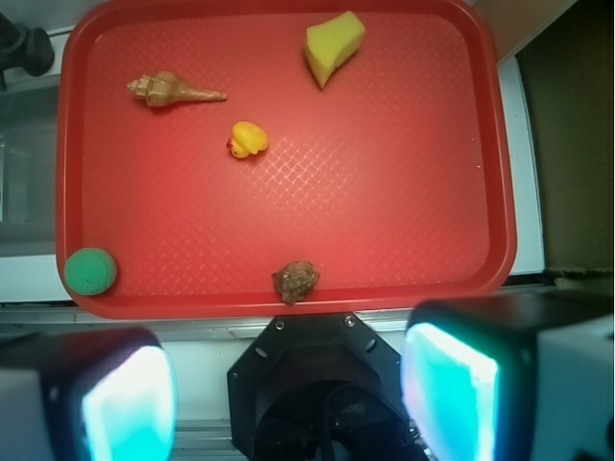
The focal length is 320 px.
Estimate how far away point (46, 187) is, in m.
0.283
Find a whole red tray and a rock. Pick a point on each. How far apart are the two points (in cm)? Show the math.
Whole red tray: at (289, 305), depth ≈ 26.3 cm
Rock: at (295, 281), depth ≈ 25.1 cm
Offset in the image plane ≈ 2.2 cm
Depth offset = 26.3 - 25.1 = 1.2 cm
Distance = √(offset in the image plane² + depth offset²) = √(2.2² + 1.2²) = 2.5 cm
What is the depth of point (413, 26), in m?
0.292
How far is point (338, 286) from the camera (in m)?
0.280
